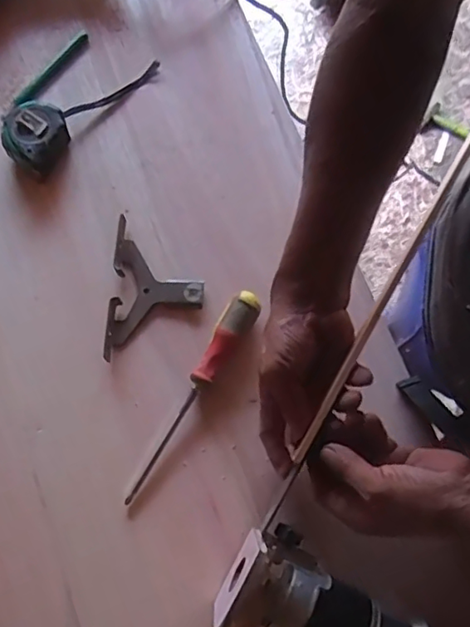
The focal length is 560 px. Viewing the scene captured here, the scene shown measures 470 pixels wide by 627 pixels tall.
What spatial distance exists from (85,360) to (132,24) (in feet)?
1.36

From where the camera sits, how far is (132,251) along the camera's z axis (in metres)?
0.60

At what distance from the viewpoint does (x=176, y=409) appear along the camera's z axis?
0.54 m

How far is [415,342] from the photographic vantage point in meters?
0.58

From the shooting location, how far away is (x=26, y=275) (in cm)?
58.8

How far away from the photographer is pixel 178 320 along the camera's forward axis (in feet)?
1.88

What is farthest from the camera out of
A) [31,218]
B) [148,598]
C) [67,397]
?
[31,218]

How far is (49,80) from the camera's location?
675 millimetres

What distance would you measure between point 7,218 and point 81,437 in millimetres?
261

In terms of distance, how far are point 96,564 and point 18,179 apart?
0.42 m

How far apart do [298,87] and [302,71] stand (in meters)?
0.05

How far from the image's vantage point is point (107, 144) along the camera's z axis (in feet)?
2.14

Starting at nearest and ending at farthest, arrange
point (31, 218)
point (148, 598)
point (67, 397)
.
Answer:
1. point (148, 598)
2. point (67, 397)
3. point (31, 218)

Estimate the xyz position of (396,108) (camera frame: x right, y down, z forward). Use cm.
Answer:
(11.8, -14.9, 45.1)

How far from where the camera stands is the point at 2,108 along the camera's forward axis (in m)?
0.66

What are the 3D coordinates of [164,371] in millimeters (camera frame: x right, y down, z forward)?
(-72, 60, 557)

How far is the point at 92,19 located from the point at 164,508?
58.4 centimetres

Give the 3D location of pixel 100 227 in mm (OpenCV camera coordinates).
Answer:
(-147, -91, 613)

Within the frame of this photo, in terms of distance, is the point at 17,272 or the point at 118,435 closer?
the point at 118,435

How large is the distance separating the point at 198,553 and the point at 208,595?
3.9 centimetres

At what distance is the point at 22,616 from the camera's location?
0.46m

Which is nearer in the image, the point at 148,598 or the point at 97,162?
the point at 148,598

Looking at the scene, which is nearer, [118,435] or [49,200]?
[118,435]
